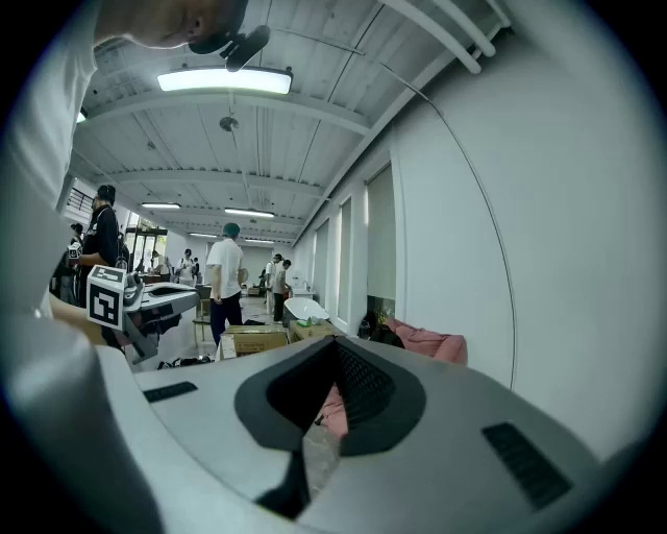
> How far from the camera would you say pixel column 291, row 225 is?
4.9 m.
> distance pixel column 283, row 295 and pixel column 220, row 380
3.9 m.
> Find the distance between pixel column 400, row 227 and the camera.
1.3 m.
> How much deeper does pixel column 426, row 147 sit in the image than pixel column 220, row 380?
0.9 m.
